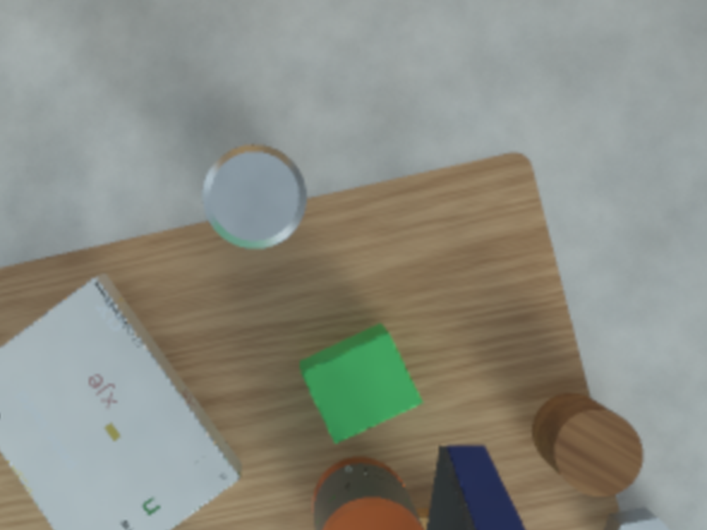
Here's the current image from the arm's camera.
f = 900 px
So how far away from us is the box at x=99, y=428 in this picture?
55 centimetres
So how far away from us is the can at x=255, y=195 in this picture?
45 centimetres
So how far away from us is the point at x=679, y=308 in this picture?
61 centimetres
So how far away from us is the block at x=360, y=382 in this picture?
55 centimetres
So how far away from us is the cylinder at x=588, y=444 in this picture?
56 centimetres
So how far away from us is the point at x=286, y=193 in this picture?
45 centimetres
